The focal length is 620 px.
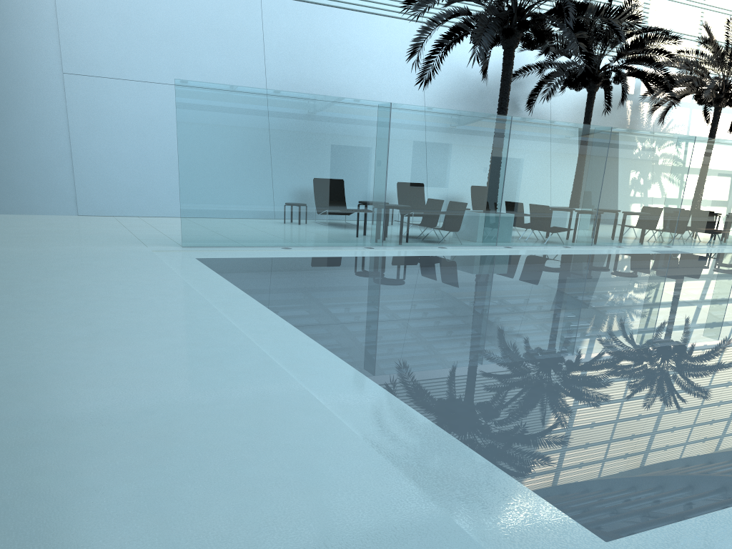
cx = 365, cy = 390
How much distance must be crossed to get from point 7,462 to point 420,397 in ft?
8.37

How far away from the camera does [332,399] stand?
419cm

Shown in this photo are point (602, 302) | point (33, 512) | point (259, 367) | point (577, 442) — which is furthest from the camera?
point (602, 302)

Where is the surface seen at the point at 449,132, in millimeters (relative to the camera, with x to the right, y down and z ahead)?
(1652, -5117, 12366)

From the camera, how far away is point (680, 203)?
15822 millimetres

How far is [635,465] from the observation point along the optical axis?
139 inches

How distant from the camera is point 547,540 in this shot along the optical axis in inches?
107

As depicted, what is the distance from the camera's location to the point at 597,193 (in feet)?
47.6

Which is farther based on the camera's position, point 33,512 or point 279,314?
point 279,314

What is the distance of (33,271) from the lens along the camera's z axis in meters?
7.93

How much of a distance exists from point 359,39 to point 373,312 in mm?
14342

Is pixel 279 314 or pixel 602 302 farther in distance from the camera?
pixel 602 302

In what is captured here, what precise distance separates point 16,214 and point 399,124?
9.33 metres

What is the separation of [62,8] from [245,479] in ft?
53.4

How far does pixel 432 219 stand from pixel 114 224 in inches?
274

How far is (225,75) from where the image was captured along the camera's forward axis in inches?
645

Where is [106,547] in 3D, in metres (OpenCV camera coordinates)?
(-1.02, 0.62, 2.44)

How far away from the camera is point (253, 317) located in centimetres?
635

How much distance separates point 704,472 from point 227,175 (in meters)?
9.44

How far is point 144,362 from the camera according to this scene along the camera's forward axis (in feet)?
15.3

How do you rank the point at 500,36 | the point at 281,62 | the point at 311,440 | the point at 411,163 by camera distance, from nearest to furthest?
1. the point at 311,440
2. the point at 411,163
3. the point at 500,36
4. the point at 281,62

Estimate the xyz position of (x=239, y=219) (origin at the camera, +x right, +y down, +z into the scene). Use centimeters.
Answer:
(-225, -306, 1111)

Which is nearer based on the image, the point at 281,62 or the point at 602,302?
the point at 602,302
